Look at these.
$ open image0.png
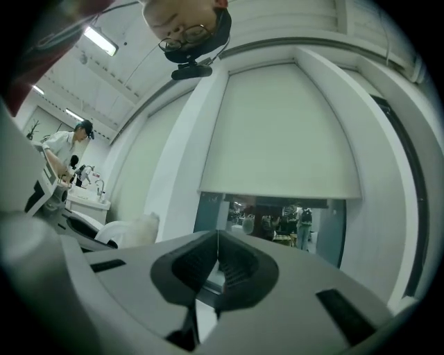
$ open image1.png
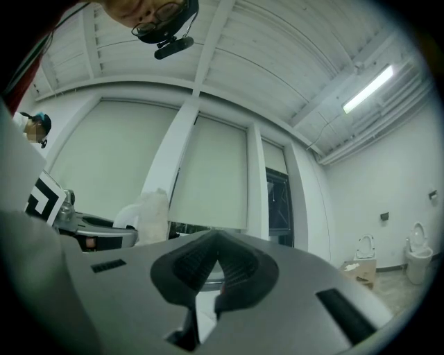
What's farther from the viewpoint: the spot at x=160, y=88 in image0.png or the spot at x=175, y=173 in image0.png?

spot at x=160, y=88 in image0.png

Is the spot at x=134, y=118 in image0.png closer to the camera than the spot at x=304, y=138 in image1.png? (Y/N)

N

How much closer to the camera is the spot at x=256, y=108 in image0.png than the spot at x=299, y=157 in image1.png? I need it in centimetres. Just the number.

100.6

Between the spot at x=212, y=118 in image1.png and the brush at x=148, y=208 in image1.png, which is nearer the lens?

brush at x=148, y=208 in image1.png

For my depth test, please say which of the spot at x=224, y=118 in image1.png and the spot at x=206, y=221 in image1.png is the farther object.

spot at x=224, y=118 in image1.png

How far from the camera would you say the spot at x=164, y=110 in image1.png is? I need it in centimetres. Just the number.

124.4

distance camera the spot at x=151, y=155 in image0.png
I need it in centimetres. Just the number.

100.7

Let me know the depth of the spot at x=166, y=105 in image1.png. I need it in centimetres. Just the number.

125.0

